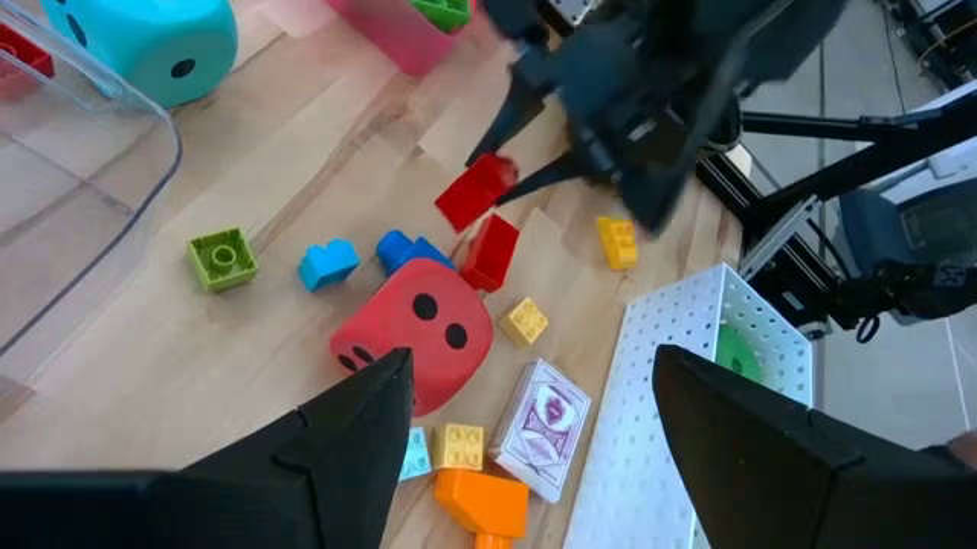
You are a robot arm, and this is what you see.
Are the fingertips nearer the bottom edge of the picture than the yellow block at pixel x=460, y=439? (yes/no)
No
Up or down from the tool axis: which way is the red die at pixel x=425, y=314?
Down
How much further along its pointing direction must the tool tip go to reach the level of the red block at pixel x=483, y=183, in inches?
About 10.1 in
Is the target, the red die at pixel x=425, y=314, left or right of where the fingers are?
Left
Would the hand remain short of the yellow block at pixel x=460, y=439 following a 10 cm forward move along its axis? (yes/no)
Yes
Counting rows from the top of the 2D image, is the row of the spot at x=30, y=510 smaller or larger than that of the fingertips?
Larger
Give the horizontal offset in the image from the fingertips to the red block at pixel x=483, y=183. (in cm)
Left: 1.8 cm
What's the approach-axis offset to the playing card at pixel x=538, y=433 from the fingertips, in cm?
About 23.8 cm
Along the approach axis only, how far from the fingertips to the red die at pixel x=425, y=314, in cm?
About 18.9 cm
